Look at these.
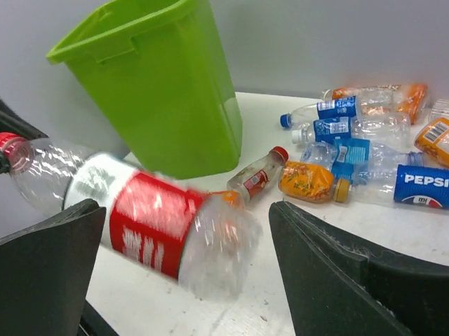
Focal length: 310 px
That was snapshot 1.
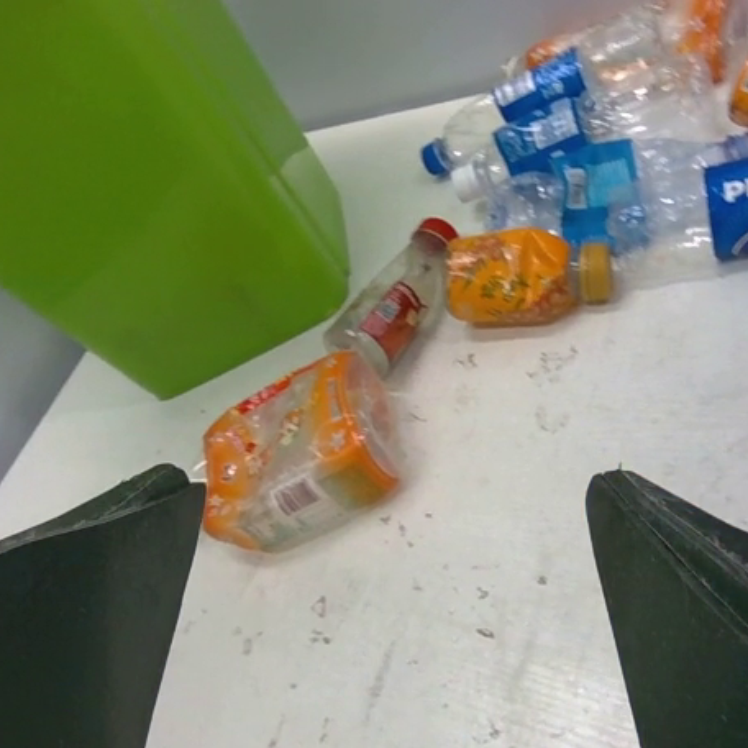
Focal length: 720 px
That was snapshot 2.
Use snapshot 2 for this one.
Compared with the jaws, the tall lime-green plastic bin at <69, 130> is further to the left in the image.
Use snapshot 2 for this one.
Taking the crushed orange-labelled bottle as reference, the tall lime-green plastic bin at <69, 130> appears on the left side in the photo.
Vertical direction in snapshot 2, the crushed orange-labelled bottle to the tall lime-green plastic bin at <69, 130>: up.
